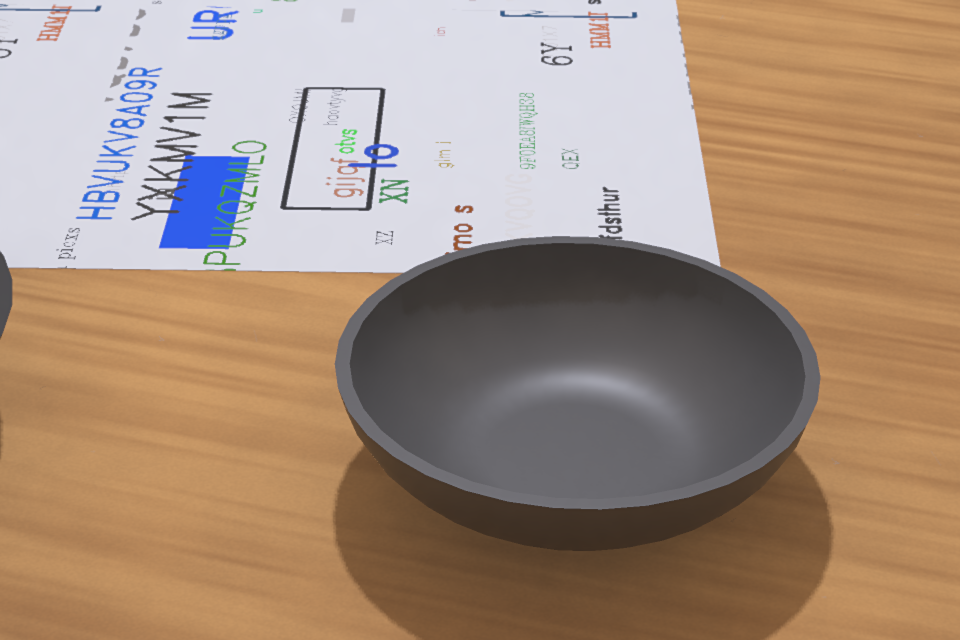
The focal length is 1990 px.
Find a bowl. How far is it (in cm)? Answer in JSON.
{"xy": [576, 389], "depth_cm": 43.5}
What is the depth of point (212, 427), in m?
0.429
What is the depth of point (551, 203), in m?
0.512
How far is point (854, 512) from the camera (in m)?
0.406
